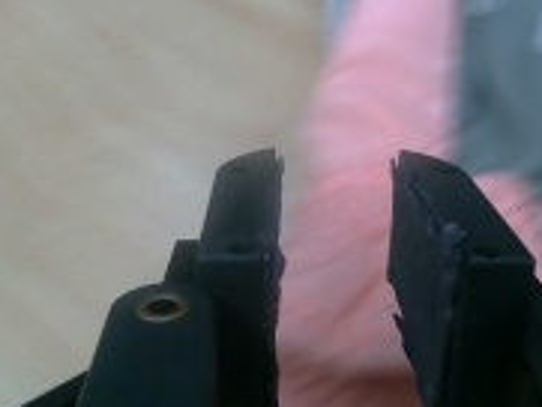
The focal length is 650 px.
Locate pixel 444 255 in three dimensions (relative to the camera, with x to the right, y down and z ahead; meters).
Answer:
(0.021, 0.006, 0.077)

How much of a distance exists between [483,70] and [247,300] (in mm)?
148

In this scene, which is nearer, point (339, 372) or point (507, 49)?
point (339, 372)

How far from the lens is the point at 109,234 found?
8.51 inches

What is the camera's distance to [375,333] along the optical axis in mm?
139

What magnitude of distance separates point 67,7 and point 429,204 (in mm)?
249

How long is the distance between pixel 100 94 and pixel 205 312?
0.202m

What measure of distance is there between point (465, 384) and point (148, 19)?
24.0cm

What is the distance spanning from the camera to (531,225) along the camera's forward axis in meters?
0.161

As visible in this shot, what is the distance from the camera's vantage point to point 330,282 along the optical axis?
0.148 meters

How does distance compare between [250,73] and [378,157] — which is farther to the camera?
[250,73]

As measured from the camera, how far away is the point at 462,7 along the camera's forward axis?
0.660ft

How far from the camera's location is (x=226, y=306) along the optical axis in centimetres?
7.7

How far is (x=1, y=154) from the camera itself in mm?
241

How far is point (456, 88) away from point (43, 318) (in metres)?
0.143

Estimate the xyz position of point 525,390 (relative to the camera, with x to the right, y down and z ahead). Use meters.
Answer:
(0.029, 0.022, 0.076)

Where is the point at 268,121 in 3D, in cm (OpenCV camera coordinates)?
(-0.1, -3.1, 24.1)

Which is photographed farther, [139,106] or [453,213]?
[139,106]

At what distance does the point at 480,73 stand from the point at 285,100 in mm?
77

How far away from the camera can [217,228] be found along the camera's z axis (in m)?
0.082

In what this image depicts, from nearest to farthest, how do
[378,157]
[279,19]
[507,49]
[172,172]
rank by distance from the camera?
[378,157] < [507,49] < [172,172] < [279,19]

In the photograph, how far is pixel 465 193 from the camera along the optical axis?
90mm

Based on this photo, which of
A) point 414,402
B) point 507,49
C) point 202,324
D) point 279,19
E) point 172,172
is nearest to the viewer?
point 202,324
